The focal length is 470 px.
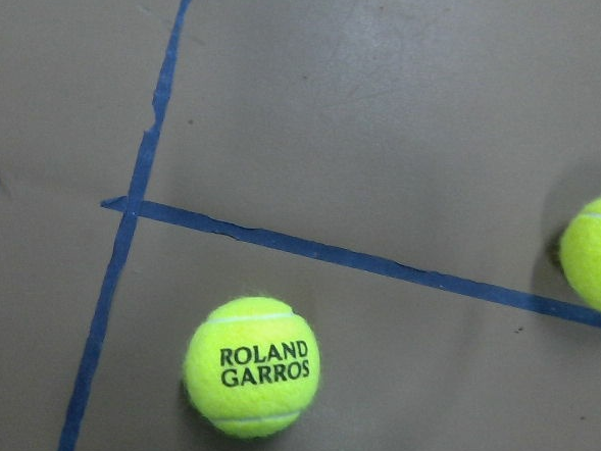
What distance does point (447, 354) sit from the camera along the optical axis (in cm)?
28.4

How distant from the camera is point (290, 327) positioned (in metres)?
0.234

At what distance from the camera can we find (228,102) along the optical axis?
11.30 inches

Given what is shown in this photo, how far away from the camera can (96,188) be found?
0.284 m

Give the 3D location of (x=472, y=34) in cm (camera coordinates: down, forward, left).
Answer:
(-11.9, 29.0, -10.7)

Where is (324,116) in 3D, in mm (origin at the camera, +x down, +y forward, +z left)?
(-67, 288, -15)

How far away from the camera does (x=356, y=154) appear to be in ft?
0.942

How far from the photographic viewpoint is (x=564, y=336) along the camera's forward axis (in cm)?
28.5

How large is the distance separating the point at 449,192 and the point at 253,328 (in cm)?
14.6

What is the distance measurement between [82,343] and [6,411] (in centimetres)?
5.9

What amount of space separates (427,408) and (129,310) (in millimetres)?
187

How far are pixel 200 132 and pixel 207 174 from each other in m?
0.027

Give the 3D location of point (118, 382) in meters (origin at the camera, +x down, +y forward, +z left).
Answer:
(0.092, 0.281, 0.107)

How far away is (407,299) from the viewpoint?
0.285m

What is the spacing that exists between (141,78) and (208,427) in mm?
213

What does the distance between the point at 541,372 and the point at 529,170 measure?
0.404 feet

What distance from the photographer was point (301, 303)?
11.16 inches

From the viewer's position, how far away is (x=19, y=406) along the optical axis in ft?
0.916
